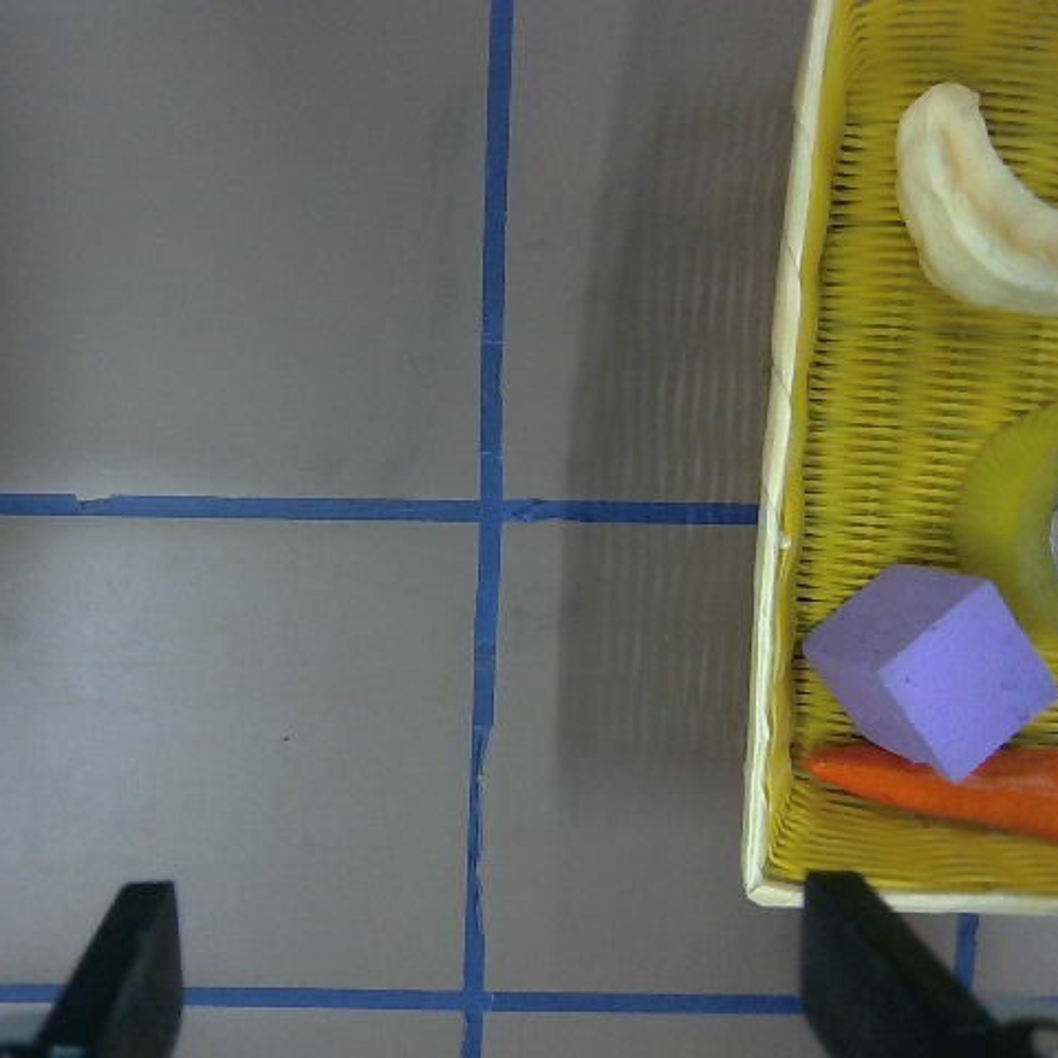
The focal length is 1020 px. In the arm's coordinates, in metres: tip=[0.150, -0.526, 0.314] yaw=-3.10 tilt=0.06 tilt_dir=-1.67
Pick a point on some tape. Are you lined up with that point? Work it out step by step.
Tape: pixel (1023, 479)
Where the gripper would land: (434, 627)
Offset right in the image ≈ 0.244 m
Offset up in the image ≈ 0.062 m
Image right, in the arm's axes = (cos(yaw), sin(yaw)) = (cos(-3.10), sin(-3.10)) = (-0.999, -0.042)
Image up, in the arm's axes = (-sin(yaw), cos(yaw)) = (0.042, -0.999)
Move = offset right × image right + offset up × image up = 0.244 × (-0.999, -0.042) + 0.062 × (0.042, -0.999) = (-0.241, -0.072) m
New position = tip + move = (0.150, -0.526) + (-0.241, -0.072) = (-0.091, -0.598) m
Distance to move = √((-0.241)² + (-0.072)²) = 0.252 m
Lined up (within 0.02 m)? 0.252 ≥ 0.02, so no
